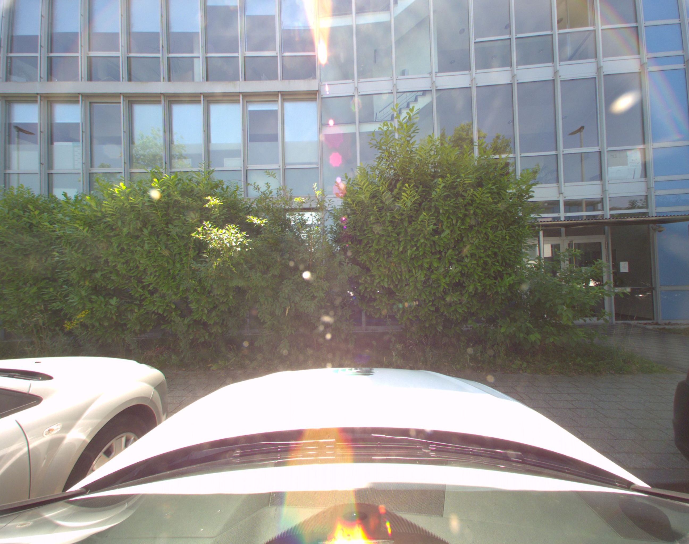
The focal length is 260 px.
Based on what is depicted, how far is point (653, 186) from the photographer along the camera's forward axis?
750cm

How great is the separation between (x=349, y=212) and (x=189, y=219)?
258 cm

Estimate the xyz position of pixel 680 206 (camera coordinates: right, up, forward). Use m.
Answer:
(9.55, 1.83, 7.44)

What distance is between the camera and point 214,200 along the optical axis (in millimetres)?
3677

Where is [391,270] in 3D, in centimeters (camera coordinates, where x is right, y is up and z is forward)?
(64, 0, 391)

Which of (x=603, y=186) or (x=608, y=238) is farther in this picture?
(x=608, y=238)

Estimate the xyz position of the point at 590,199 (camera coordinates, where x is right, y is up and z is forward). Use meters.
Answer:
(7.34, 2.15, 7.84)

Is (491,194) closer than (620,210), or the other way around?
(491,194)

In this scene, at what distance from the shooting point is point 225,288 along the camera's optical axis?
3.82 m

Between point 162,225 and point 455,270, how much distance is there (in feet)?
14.8

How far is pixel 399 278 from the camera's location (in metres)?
3.90

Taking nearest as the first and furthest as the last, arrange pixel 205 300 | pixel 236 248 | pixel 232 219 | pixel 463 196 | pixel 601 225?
1. pixel 236 248
2. pixel 463 196
3. pixel 205 300
4. pixel 232 219
5. pixel 601 225

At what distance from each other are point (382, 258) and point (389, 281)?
14.3 inches

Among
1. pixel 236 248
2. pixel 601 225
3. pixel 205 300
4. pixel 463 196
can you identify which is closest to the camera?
pixel 236 248

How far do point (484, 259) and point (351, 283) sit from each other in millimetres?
2200

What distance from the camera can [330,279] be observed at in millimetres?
4012

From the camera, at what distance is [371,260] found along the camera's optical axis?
3.88m

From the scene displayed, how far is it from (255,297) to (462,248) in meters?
3.33

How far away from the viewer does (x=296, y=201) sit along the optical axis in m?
3.65

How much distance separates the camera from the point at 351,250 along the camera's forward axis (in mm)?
4154

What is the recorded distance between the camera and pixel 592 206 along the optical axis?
8.85 m

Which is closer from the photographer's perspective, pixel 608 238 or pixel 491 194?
pixel 491 194

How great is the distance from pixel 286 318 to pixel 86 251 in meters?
3.33
